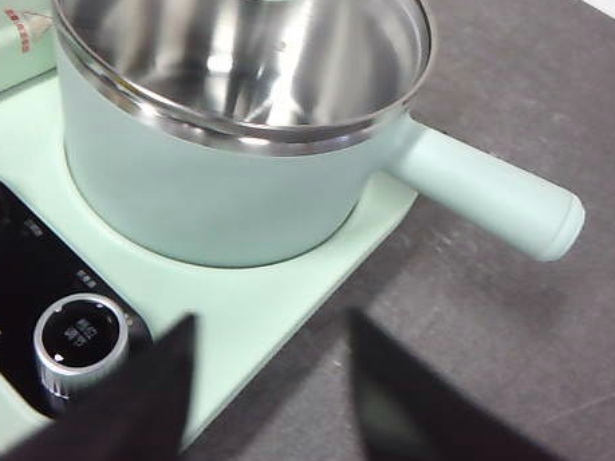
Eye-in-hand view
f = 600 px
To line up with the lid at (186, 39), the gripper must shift left.
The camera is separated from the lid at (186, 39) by 10.4 inches.
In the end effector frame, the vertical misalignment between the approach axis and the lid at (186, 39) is 1.4 inches up.
